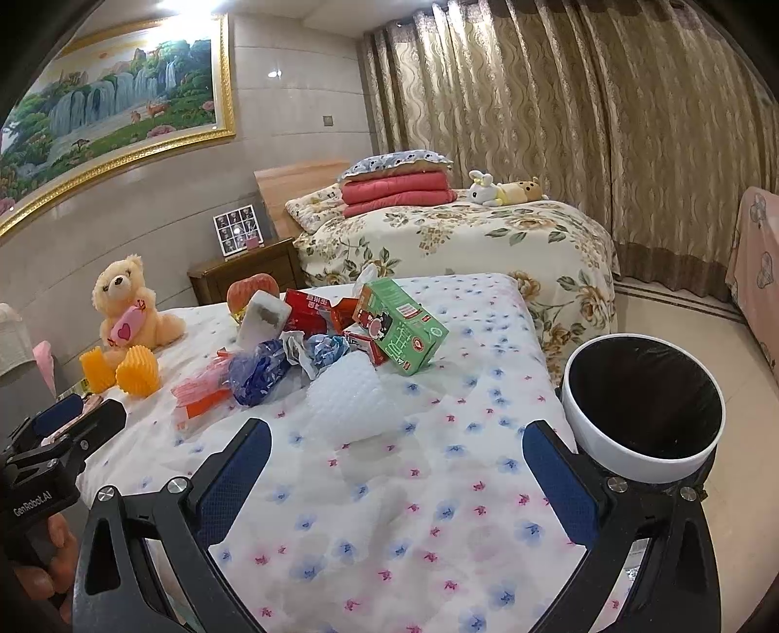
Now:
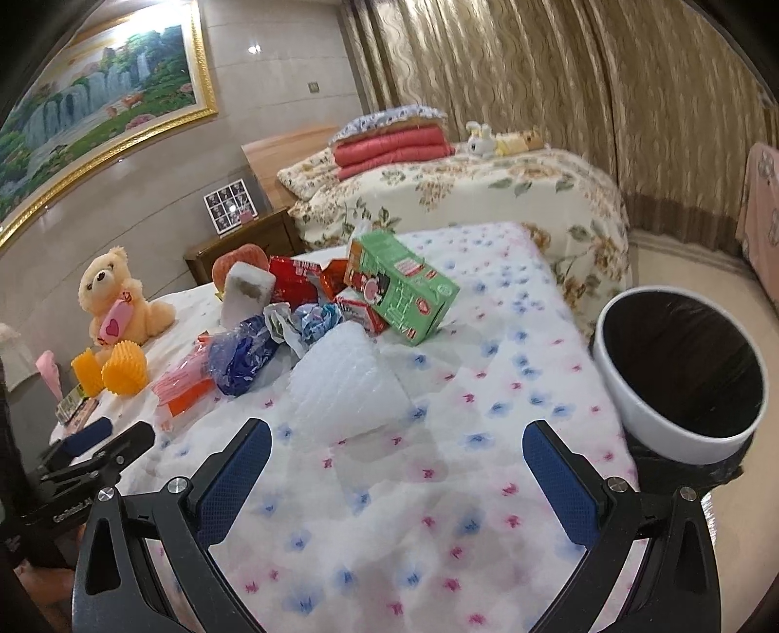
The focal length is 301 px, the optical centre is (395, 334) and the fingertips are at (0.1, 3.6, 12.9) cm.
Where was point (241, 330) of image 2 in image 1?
[260, 350]
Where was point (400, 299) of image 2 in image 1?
[399, 337]
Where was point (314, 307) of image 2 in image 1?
[325, 337]
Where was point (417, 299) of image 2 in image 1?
[414, 338]
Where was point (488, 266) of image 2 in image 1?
[476, 313]
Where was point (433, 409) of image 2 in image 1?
[421, 425]
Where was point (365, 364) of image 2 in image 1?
[372, 384]
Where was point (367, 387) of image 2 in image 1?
[373, 401]
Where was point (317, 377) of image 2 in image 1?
[332, 393]
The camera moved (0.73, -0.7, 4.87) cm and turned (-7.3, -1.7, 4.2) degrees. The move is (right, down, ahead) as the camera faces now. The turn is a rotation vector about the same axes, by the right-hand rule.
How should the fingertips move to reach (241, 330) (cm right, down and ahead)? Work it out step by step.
In image 1: (260, 350)
Lens distortion: too large to triangulate
Depth ≈ 23.8 cm
Right of the camera ≈ -13.5 cm
Down from the camera ≈ -0.4 cm
From the fingertips = (right, down, depth) - fingertips = (-13.5, -0.4, 23.8) - (0.1, 3.6, 12.9) = (-13.6, -4.0, 10.9) cm
Between the fingers? no
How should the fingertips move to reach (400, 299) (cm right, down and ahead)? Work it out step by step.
In image 1: (399, 337)
Lens distortion: small
Corrected for the turn = (399, 337) rotated by (7.3, 1.7, -4.2) degrees = (407, 298)
Shift in x = 407 - 400 = 7 px, too small to triangulate
Depth ≈ 22.2 cm
Right of the camera = (x - centre x) · depth / focal length = (400 - 395) · 22.2 / 301 = 0.4 cm
Down from the camera = (y - centre y) · depth / focal length = (299 - 334) · 22.2 / 301 = -2.6 cm
From the fingertips = (right, down, depth) - fingertips = (0.4, -2.6, 22.2) - (0.1, 3.6, 12.9) = (0.3, -6.2, 9.3) cm
Between the fingers? no
